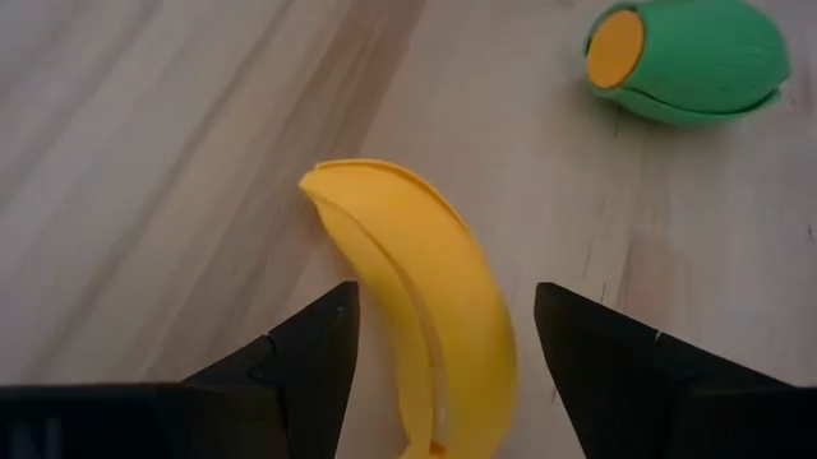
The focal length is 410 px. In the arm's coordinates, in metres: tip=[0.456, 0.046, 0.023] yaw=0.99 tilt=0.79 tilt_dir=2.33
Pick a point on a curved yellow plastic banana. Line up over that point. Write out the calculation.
Curved yellow plastic banana: at (421, 318)
Spot straight below the gripper: (449, 305)
Error right in the picture ≈ -0.006 m
Error up in the picture ≈ -0.002 m
Picture right, in the arm's axes = (cos(yaw), sin(yaw)) = (cos(0.99), sin(0.99)) = (0.549, 0.836)
Picture up, in the arm's axes = (-sin(yaw), cos(yaw)) = (-0.836, 0.549)
Move = error right × picture right + error up × picture up = -0.006 × (0.549, 0.836) + (-0.002) × (-0.836, 0.549) = (-0.002, -0.006) m
Goal = tip + move = (0.456, 0.046) + (-0.002, -0.006) = (0.454, 0.040) m
Distance to move = √((-0.002)² + (-0.006)²) = 0.006 m
Lined up before the move (within 0.02 m)? 0.006 < 0.02, so yes
